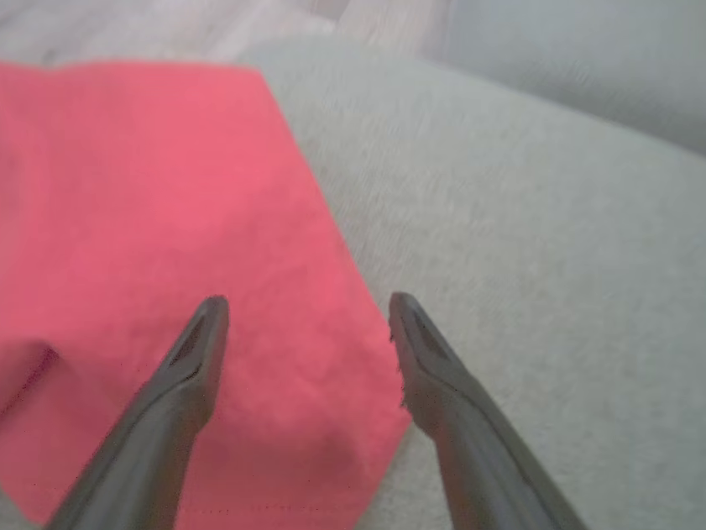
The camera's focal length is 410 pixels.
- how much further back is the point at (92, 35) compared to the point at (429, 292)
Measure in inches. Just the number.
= 24.5
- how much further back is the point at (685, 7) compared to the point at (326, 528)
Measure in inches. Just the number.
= 14.3
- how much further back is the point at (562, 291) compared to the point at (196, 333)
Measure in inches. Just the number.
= 4.3
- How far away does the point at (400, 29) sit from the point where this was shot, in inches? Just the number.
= 41.7
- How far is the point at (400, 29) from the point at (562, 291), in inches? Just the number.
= 41.6
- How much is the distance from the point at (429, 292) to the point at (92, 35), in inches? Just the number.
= 39.0
